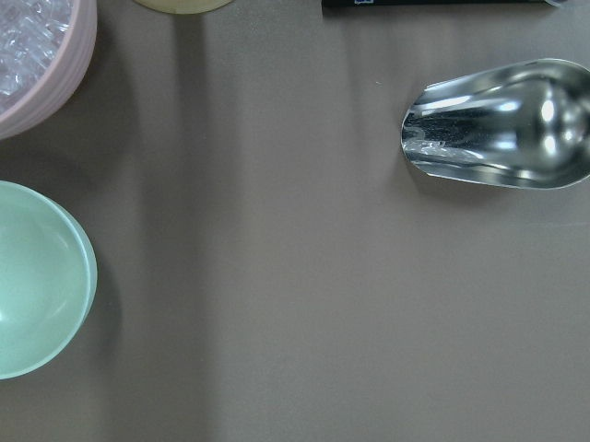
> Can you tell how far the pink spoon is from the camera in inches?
pink spoon not found
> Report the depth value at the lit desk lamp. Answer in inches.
not in view
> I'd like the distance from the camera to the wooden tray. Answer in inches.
not in this picture
> Need depth of the metal scoop from the camera. Answer in inches.
13.1 inches
